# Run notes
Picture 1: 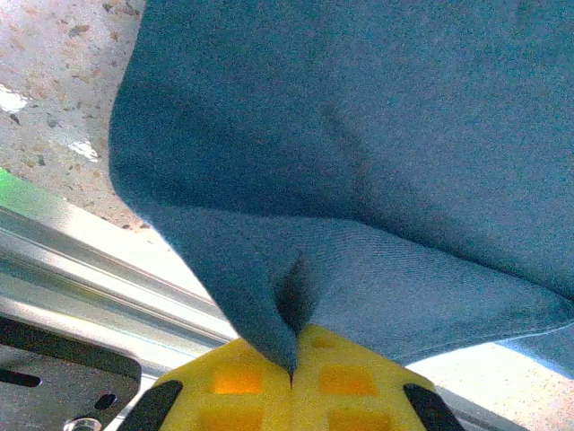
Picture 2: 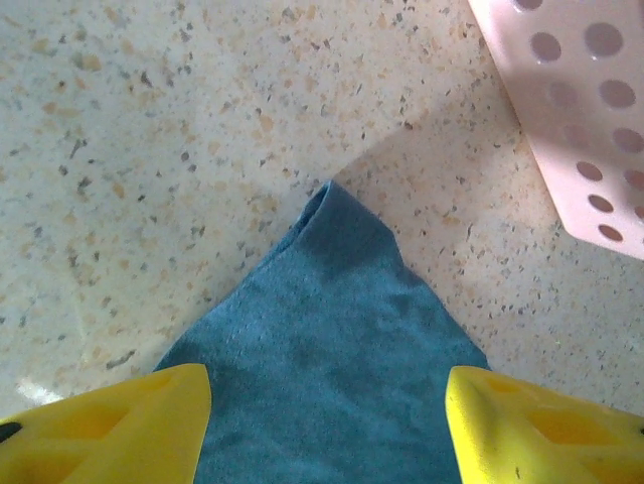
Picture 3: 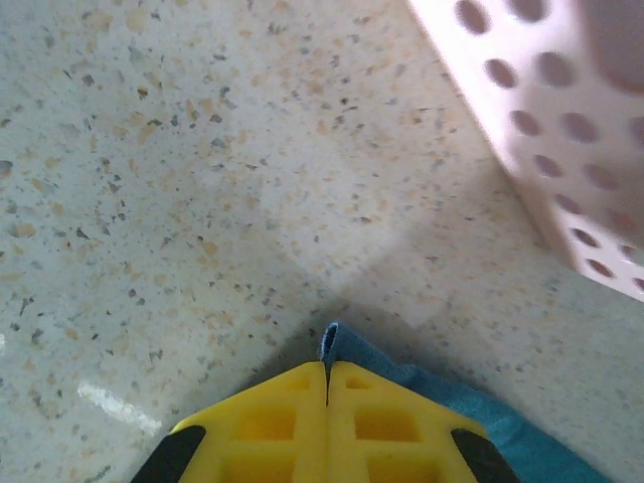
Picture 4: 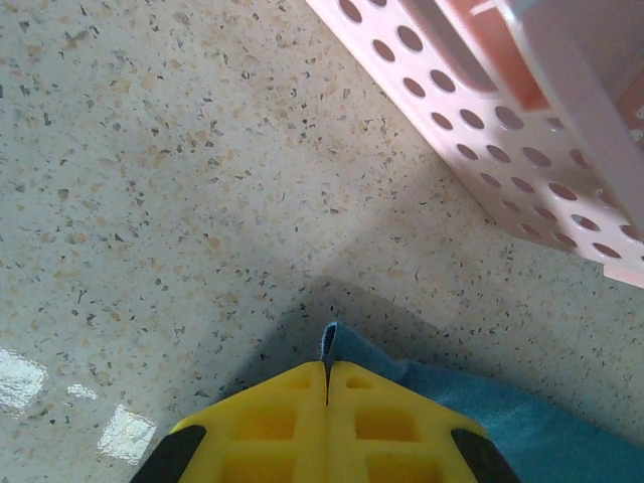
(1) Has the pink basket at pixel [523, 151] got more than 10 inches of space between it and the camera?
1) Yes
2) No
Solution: 2
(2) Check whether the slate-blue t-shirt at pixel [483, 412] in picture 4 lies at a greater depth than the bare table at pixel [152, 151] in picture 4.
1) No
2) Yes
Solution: 2
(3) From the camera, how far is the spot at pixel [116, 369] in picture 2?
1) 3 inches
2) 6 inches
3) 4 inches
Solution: 3
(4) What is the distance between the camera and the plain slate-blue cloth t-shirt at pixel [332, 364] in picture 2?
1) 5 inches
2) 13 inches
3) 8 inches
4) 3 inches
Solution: 1
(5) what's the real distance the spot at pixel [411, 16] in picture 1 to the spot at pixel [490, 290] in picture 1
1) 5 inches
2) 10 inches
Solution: 1
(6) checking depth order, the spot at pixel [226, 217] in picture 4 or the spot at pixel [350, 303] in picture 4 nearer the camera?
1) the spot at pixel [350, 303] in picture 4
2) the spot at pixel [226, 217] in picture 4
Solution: 2
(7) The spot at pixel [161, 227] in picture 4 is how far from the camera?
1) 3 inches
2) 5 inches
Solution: 2
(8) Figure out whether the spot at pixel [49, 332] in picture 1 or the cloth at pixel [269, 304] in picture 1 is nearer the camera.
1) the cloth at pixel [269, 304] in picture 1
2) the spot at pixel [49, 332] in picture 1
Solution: 1
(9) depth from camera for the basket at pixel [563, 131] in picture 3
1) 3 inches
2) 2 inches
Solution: 1
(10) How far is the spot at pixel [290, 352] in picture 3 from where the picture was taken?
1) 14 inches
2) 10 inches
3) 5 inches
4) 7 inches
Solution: 3
